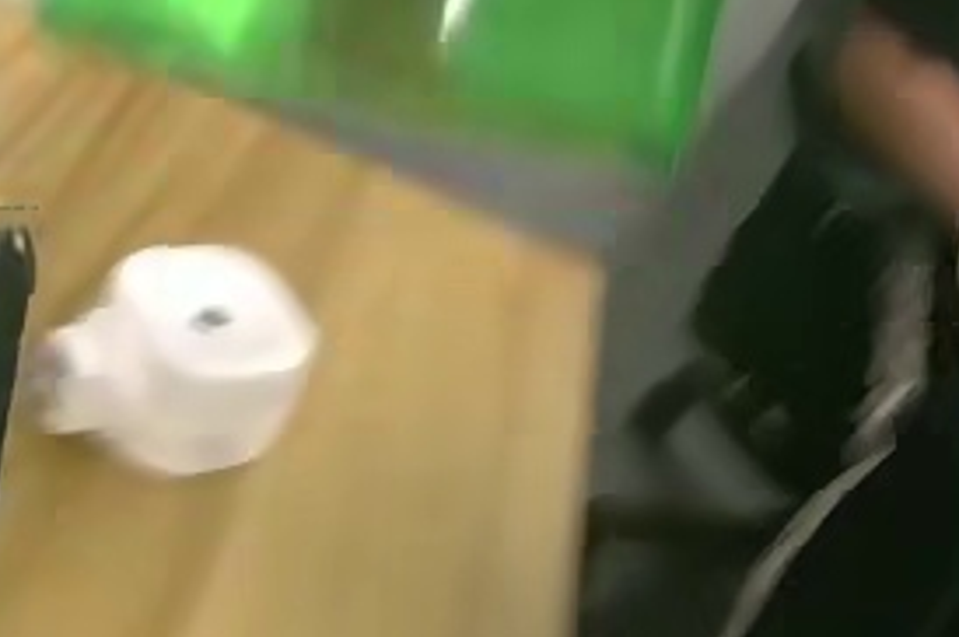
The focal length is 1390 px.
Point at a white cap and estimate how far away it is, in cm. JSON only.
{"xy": [187, 372], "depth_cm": 37.1}
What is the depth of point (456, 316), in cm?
49.9
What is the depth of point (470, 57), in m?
0.100
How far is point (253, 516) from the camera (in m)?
0.384
